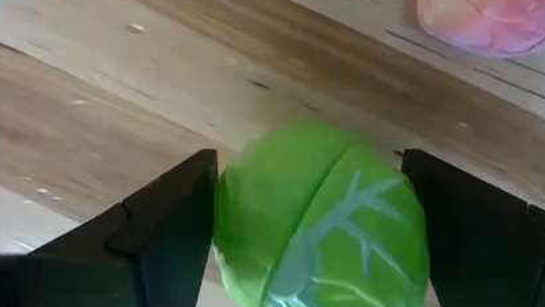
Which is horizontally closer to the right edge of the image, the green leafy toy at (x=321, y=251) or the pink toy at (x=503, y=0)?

the pink toy

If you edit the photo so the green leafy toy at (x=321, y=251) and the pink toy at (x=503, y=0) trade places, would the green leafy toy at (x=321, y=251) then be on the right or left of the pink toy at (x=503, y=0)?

right

